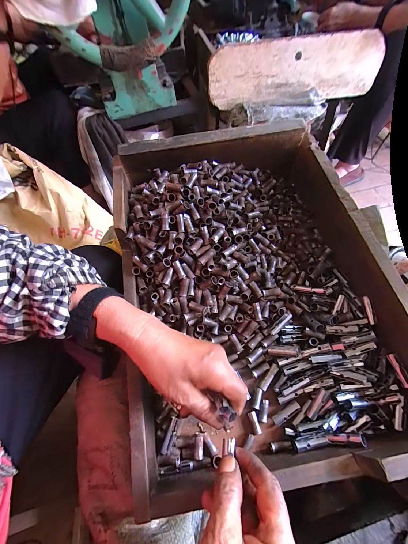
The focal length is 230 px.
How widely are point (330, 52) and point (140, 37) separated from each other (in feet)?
1.667

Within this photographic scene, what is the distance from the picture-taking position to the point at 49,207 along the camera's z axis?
0.588 metres

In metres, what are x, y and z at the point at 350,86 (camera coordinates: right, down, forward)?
(0.447, -0.566, 0.711)

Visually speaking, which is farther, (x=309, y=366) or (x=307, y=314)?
(x=307, y=314)

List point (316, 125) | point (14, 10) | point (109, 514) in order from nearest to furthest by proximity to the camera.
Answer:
1. point (109, 514)
2. point (14, 10)
3. point (316, 125)

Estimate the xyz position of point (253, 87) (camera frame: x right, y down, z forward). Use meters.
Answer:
(0.146, -0.542, 0.685)

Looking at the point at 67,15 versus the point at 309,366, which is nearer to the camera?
the point at 309,366

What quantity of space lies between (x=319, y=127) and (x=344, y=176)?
0.756 ft

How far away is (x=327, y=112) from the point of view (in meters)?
0.916

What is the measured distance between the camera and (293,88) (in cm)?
69.3

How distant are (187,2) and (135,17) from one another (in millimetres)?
125

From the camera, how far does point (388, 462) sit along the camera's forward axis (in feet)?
0.690

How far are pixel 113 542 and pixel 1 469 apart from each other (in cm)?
16.2

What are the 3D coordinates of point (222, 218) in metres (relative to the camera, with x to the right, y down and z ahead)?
(0.026, -0.076, 0.335)

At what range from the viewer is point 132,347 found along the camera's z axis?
0.757 ft

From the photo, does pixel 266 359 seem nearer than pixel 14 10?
Yes

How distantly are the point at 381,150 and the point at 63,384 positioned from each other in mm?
1531

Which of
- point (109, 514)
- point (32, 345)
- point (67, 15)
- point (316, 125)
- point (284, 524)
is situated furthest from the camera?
point (316, 125)

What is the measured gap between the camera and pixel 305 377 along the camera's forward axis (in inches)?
11.62

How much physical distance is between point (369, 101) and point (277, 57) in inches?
16.31

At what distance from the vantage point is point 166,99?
0.686 metres

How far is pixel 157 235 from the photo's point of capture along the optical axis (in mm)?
322

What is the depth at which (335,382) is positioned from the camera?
0.283 metres
